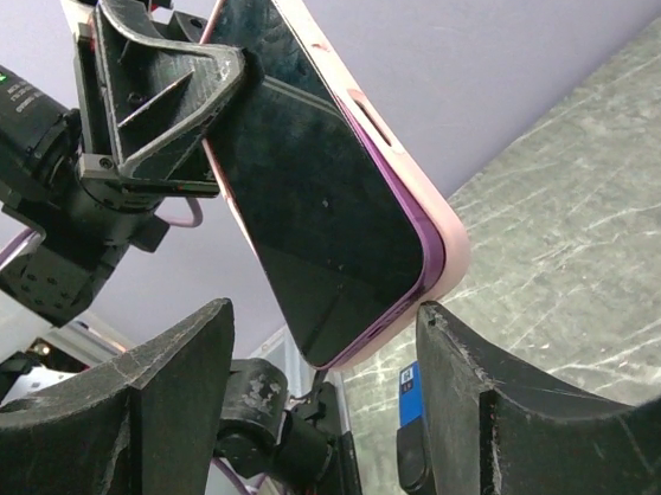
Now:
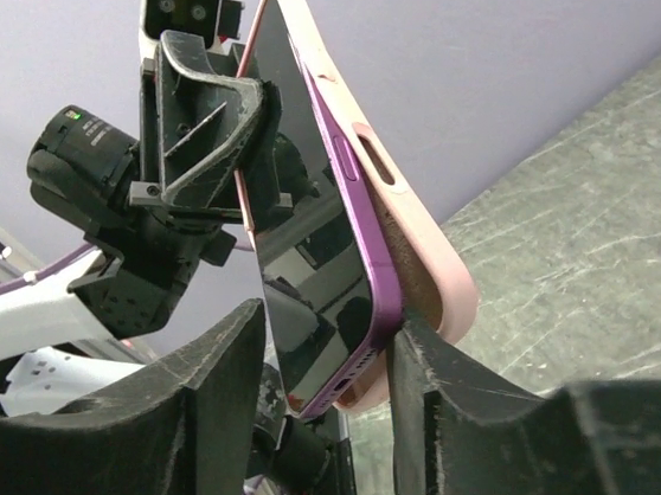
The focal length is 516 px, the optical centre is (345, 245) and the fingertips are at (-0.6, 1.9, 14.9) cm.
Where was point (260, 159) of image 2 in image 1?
[235, 127]
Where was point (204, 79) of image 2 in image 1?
[164, 46]
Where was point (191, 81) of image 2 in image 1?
[145, 47]
